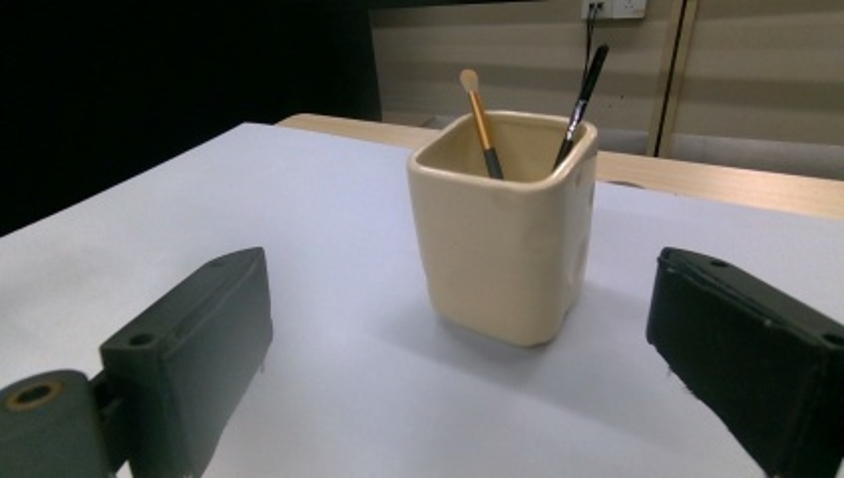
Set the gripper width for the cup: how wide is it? It's about 9.4 cm across.
